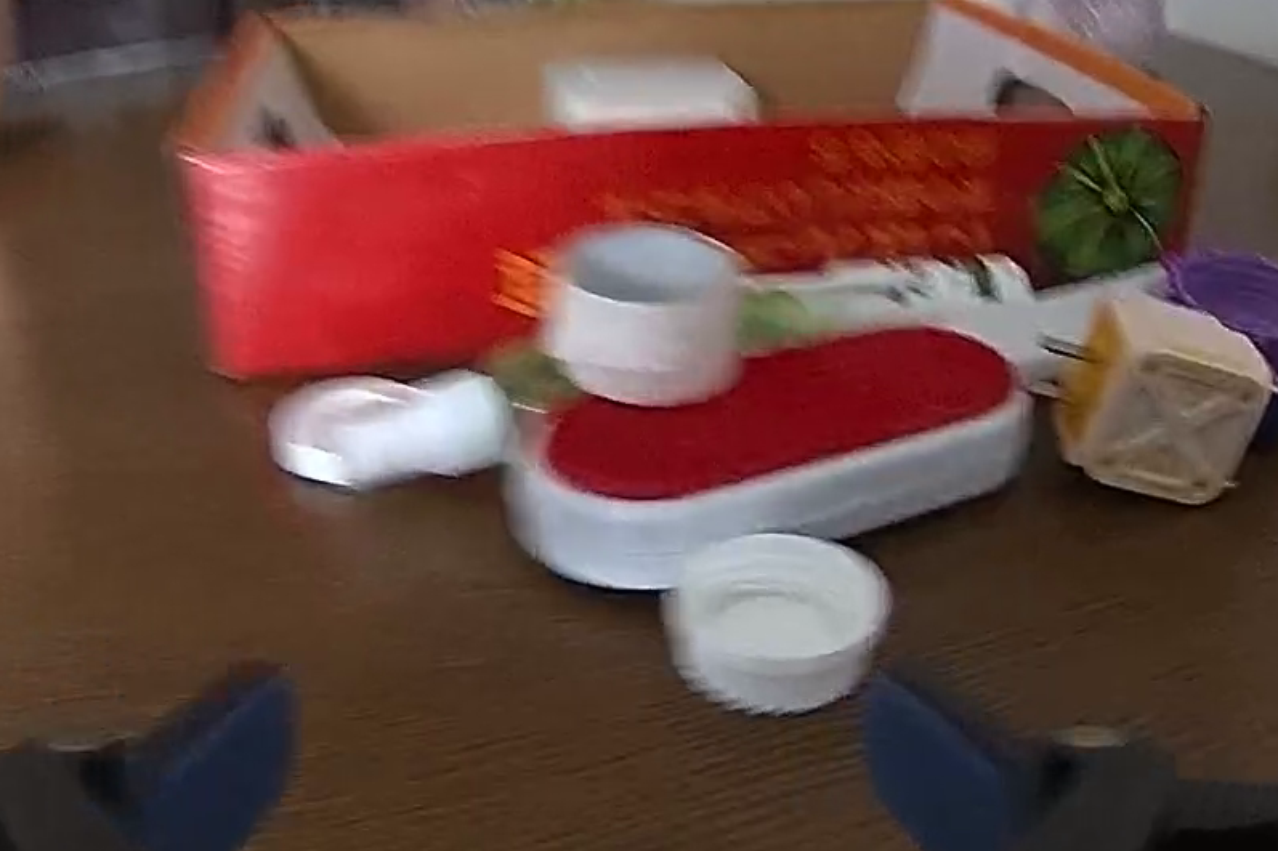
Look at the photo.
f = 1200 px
Edge to edge, the white tape roll spans 4.5cm.
The true width of the white round cap is 4.4cm.
Of the two, the white round cap and the beige wooden cube, the farther is the beige wooden cube.
Out of the purple ridged jar and the white container, closest to the camera is the purple ridged jar.
Of the red cardboard box and the white tape roll, the one in front from the camera's view is the white tape roll.
